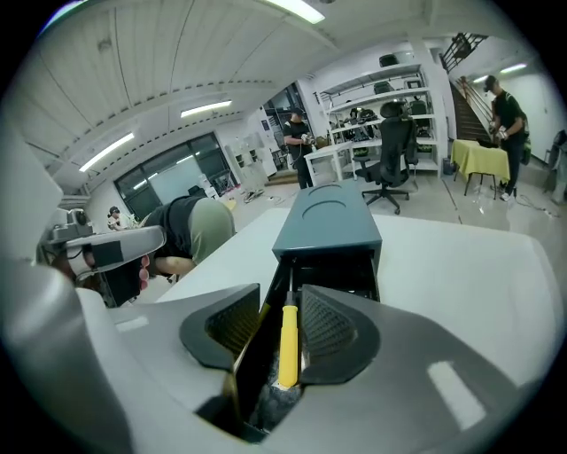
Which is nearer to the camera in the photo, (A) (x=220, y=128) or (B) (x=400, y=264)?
(B) (x=400, y=264)

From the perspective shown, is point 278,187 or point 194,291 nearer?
point 194,291

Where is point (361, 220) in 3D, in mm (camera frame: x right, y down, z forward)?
(115, -3, 178)

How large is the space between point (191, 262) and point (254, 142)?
15.950ft

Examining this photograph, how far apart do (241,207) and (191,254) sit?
323.5 centimetres

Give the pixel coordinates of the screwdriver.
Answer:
(288,341)

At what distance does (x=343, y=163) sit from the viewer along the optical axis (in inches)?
112.80

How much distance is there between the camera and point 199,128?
3494 millimetres

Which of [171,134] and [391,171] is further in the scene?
[171,134]

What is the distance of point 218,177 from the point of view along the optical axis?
4.363 meters

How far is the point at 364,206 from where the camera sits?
20.3 centimetres

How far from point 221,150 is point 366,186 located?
4.703m

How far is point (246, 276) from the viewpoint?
27.4 cm

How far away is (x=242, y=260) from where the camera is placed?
325mm

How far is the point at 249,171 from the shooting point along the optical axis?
4.325 meters

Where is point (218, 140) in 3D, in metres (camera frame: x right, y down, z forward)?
(-2.226, -2.833, 3.971)

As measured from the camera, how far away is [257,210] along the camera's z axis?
300.1 cm

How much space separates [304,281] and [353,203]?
0.158 metres
